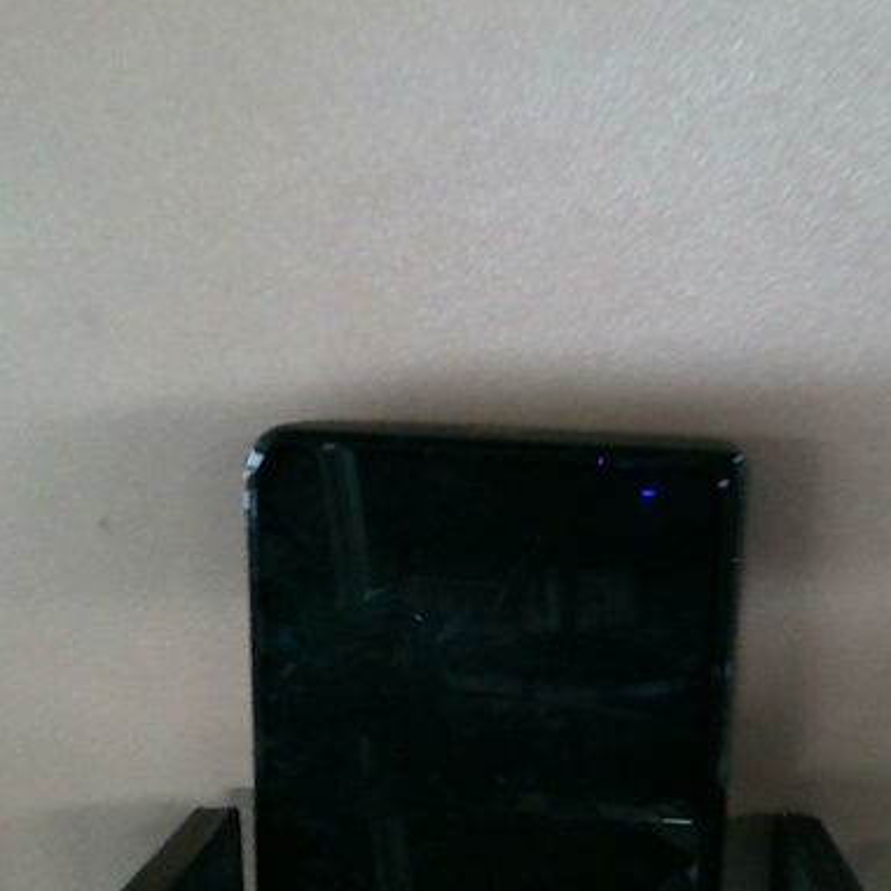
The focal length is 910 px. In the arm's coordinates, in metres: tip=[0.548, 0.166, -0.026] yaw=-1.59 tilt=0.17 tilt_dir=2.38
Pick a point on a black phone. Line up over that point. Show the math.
Black phone: at (494, 667)
Spot straight below the gripper: (509, 832)
Offset right in the picture ≈ 0.005 m
Offset up in the picture ≈ 0.045 m
Picture right, in the arm's axes = (cos(yaw), sin(yaw)) = (cos(-1.59), sin(-1.59)) = (-0.019, -1.000)
Picture up, in the arm's axes = (-sin(yaw), cos(yaw)) = (1.000, -0.019)
Move = offset right · picture right + offset up · picture up = 0.005 · (-0.019, -1.000) + 0.045 · (1.000, -0.019) = (0.045, -0.006) m
Target = tip + move = (0.548, 0.166) + (0.045, -0.006) = (0.593, 0.160) m
Length of the move = √(0.045² + (-0.006)²) = 0.045 m
Lined up before the move (within 0.02 m)? 0.045 ≥ 0.02, so no
